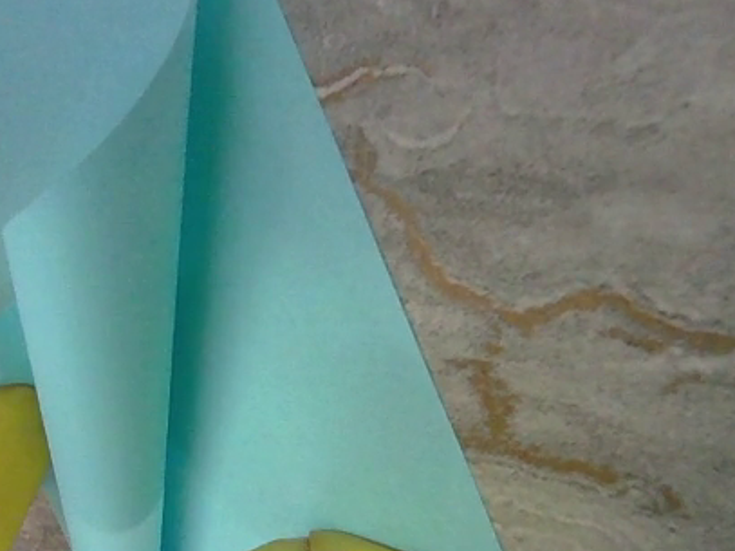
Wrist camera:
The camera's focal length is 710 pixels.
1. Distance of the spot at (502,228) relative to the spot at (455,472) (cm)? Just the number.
2.7
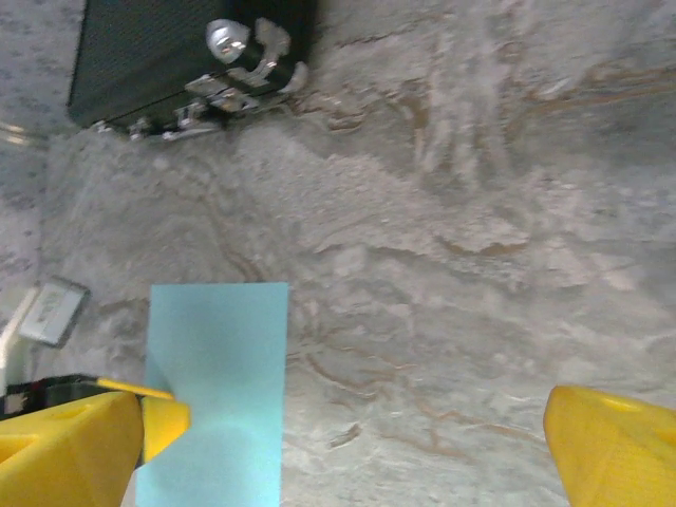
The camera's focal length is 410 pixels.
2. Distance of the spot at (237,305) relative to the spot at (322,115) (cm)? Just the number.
14.2
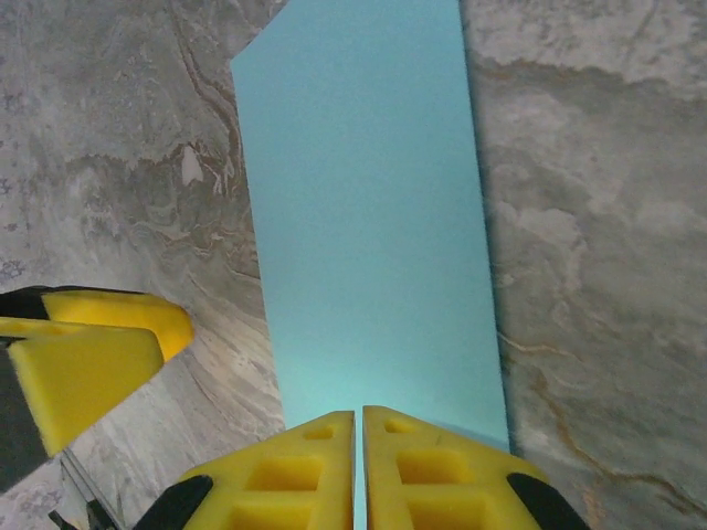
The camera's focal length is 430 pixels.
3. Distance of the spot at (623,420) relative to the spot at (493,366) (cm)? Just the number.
2.7
